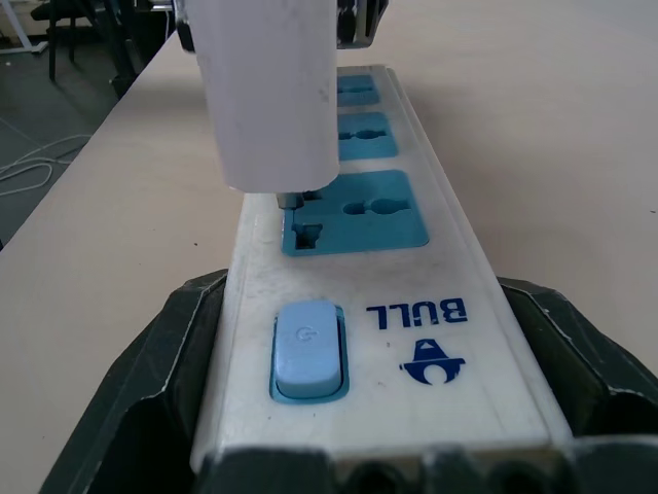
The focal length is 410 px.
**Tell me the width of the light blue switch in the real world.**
11 millimetres

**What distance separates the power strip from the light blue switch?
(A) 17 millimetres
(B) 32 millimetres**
(A) 17 millimetres

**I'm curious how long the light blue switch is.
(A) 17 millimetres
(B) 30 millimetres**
(A) 17 millimetres

